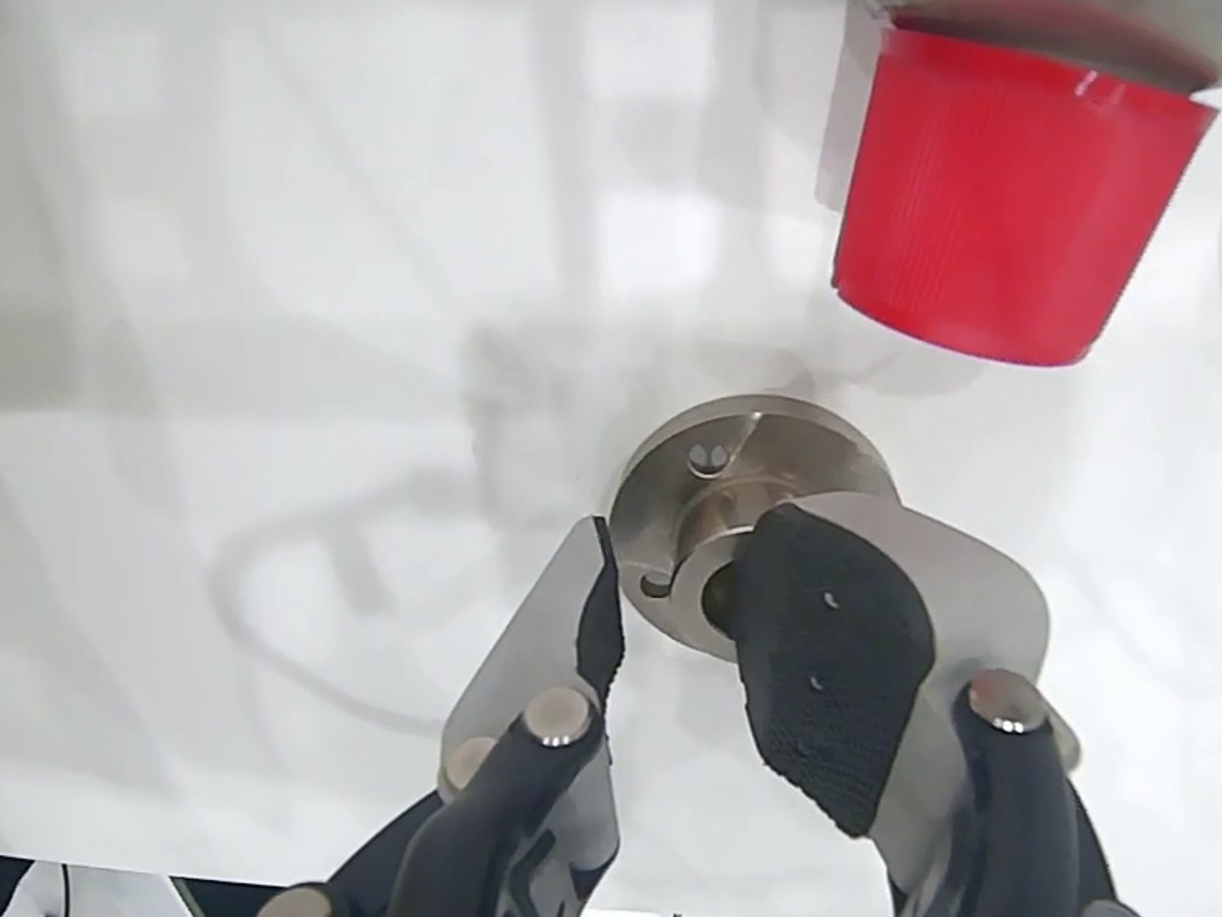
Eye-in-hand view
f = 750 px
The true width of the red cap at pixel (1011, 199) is 3.3 cm.
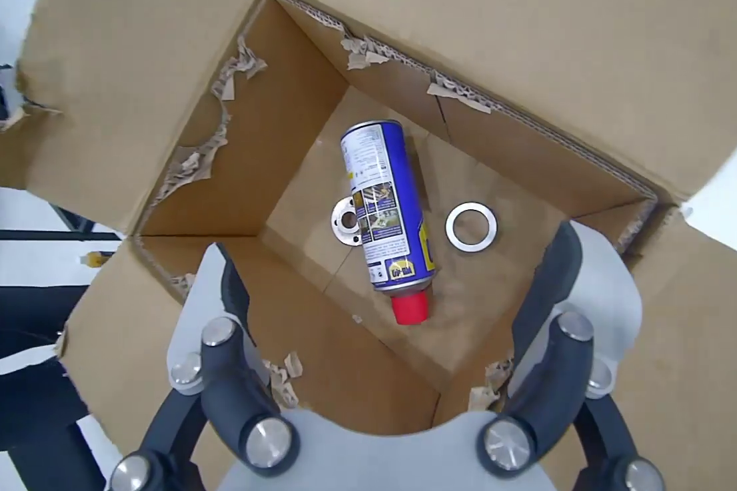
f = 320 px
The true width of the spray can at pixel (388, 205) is 5.8 cm.
